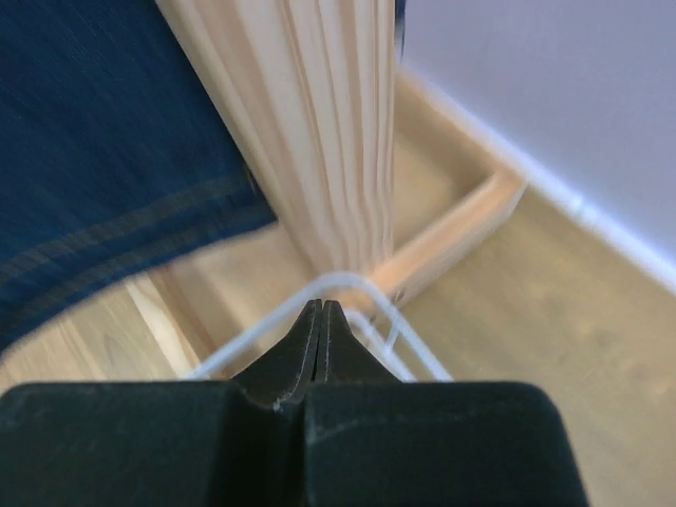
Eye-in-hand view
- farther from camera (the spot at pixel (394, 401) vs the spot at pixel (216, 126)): The spot at pixel (216, 126).
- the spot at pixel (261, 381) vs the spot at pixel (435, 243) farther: The spot at pixel (435, 243).
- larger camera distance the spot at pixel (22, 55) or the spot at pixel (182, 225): The spot at pixel (182, 225).
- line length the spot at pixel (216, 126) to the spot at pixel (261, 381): 79 mm.
